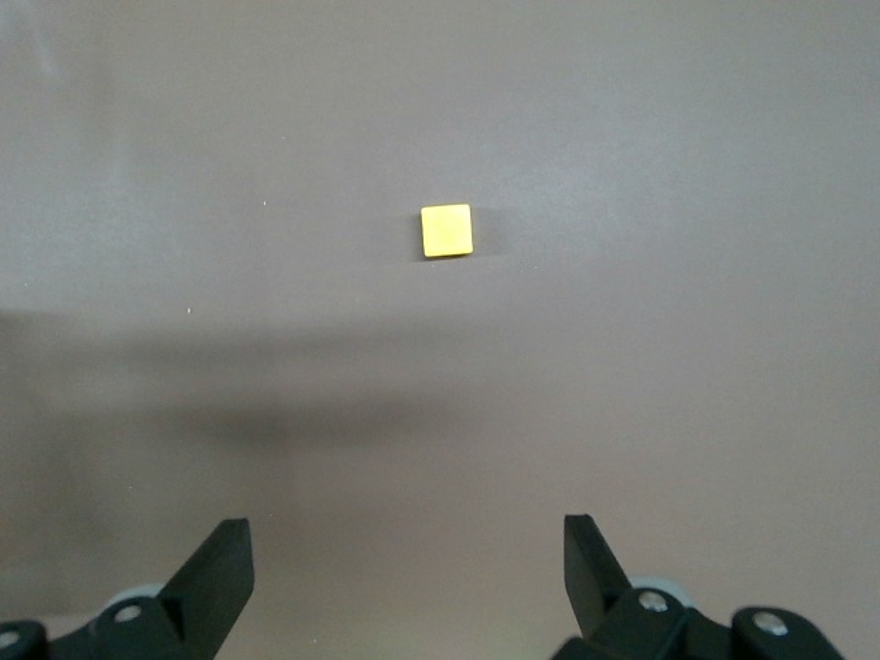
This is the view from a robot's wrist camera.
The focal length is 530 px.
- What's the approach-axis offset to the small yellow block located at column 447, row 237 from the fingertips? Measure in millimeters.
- about 404 mm
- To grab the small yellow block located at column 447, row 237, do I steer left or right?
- right
